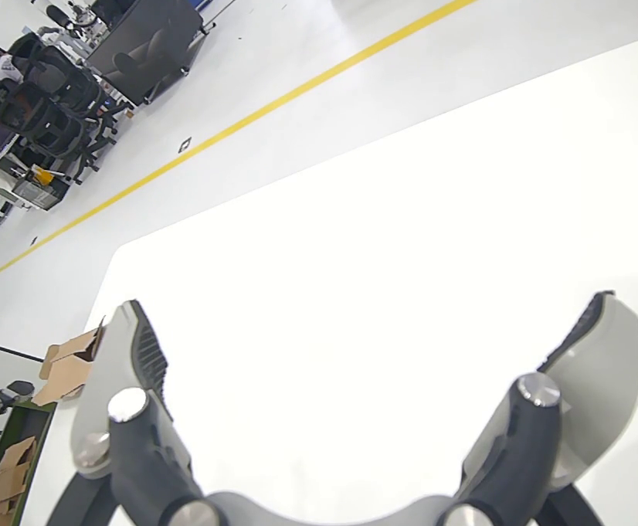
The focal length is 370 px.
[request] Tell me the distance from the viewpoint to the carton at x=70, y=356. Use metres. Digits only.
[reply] 0.71
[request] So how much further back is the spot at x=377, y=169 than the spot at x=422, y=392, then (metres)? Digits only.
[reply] 0.17
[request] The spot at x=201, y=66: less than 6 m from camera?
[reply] Yes
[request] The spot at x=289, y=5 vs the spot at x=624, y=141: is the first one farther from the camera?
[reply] Yes
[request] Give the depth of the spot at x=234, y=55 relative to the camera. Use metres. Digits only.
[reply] 3.12
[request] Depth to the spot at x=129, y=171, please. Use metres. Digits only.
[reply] 3.15
